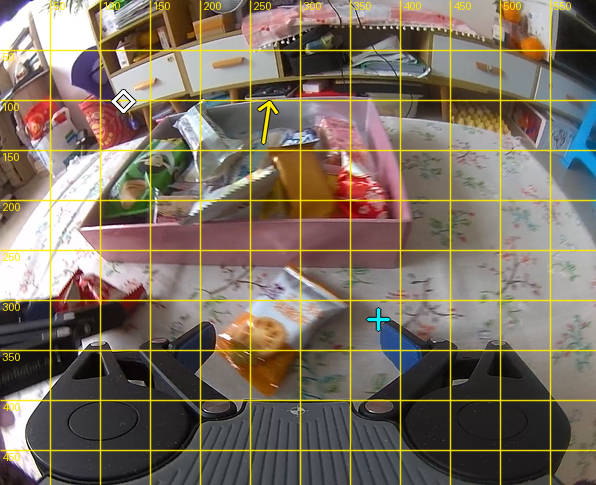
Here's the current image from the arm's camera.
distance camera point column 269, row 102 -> About 10.9 inches.
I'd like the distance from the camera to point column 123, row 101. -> About 36.4 inches.
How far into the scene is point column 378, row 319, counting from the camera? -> About 6.3 inches.
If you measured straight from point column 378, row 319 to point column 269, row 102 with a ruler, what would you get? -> About 10.0 inches.
